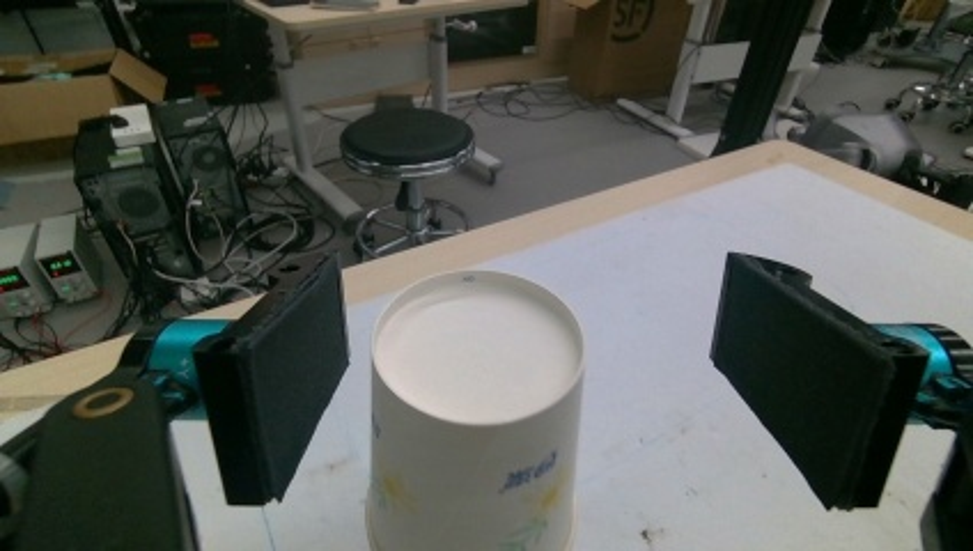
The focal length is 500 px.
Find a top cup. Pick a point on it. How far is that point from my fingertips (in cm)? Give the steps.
Where the fingertips would meet: pixel (529, 307), depth ≈ 11.4 cm
Top cup: pixel (478, 414), depth ≈ 10.6 cm
Forward = object depth - fingertip depth = 10.6 - 11.4 = -0.8 cm
Right of the fingertips ≈ -1.1 cm
Down from the fingertips ≈ 2.2 cm
Straight-line distance = sqrt(forward^2 + right^2 + down^2) = sqrt((-0.8)^2 + (-1.1)^2 + 2.2^2) = 2.6 cm
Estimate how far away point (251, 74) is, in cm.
237.9
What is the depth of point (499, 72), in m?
2.70
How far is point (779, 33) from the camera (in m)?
1.19
